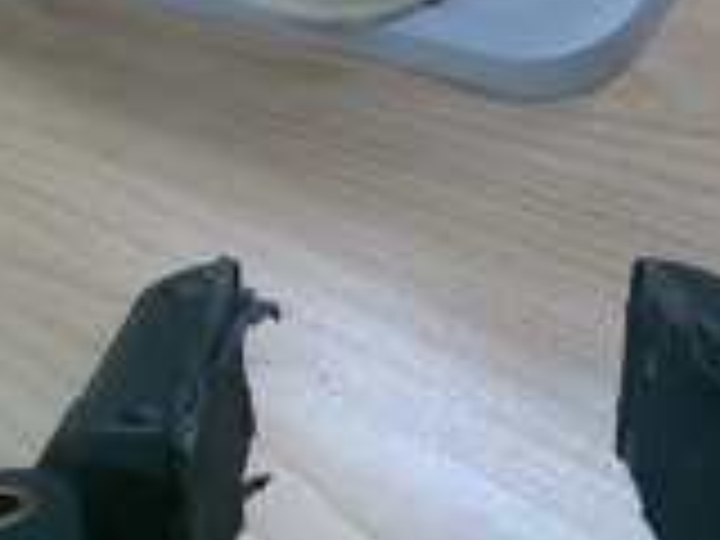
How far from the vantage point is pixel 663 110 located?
0.679 ft

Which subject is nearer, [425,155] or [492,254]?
[492,254]

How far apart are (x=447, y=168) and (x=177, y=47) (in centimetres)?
9.7

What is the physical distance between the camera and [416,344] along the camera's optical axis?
194 mm

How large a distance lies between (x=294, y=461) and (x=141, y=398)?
11.5 centimetres

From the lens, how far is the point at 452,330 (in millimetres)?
193

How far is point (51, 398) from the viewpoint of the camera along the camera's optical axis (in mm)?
215

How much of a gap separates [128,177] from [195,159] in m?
0.018

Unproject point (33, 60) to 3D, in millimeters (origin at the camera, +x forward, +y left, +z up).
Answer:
(291, 97, 62)

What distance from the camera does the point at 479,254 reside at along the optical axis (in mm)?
201

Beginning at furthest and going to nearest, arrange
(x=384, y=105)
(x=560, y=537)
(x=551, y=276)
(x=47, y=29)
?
(x=47, y=29)
(x=384, y=105)
(x=551, y=276)
(x=560, y=537)

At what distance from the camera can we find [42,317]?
23.1 cm

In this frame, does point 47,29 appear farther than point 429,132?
Yes

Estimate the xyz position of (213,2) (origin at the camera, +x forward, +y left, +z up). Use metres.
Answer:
(0.267, 0.040, 0.073)

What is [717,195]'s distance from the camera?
0.191m

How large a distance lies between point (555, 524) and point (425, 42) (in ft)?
0.373

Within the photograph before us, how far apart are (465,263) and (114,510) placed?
0.136 m

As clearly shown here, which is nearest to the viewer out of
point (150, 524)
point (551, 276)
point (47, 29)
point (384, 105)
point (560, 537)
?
point (150, 524)

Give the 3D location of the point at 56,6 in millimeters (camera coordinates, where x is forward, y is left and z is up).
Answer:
(303, 94, 81)

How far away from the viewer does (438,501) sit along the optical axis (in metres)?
0.174

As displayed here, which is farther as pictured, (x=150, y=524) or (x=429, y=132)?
(x=429, y=132)

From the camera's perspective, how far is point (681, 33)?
218 mm

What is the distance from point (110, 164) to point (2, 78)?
0.063 meters
